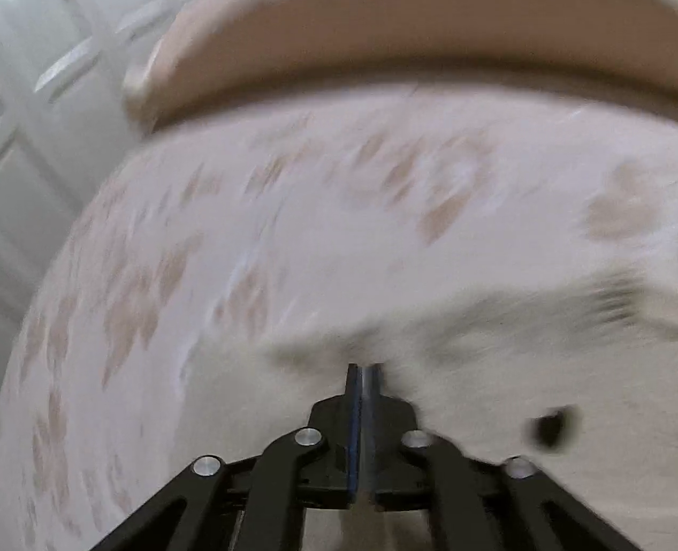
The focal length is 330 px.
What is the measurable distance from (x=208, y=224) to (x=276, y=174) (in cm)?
6.3

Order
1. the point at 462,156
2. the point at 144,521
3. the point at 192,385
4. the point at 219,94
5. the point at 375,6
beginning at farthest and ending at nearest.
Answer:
the point at 219,94, the point at 375,6, the point at 462,156, the point at 192,385, the point at 144,521

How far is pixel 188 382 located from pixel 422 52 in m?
0.368

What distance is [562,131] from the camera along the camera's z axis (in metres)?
0.190

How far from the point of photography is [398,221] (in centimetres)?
17.6

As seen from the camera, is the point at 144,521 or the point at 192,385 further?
the point at 192,385

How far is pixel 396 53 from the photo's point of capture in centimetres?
29.9

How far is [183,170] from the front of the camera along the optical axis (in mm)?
297

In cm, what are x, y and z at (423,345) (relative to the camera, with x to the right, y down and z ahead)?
(3.5, 2.9, 13.0)

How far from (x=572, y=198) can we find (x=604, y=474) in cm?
15.0

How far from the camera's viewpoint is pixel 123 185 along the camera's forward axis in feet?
1.123

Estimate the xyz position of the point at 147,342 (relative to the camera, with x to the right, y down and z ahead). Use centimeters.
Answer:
(-12.1, 4.1, 17.9)

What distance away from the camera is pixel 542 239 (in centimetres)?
14.4

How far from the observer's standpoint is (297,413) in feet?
0.421

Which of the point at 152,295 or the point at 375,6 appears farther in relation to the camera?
the point at 375,6

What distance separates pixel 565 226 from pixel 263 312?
0.167 meters

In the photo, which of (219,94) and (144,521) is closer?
(144,521)

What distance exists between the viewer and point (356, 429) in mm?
81

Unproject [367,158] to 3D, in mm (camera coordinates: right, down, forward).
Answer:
(19, -82, 219)

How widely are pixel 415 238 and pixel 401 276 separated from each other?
0.025 meters

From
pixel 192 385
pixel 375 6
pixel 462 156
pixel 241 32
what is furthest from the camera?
pixel 241 32

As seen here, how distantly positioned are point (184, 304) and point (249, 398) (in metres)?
0.081

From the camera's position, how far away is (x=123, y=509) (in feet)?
0.386
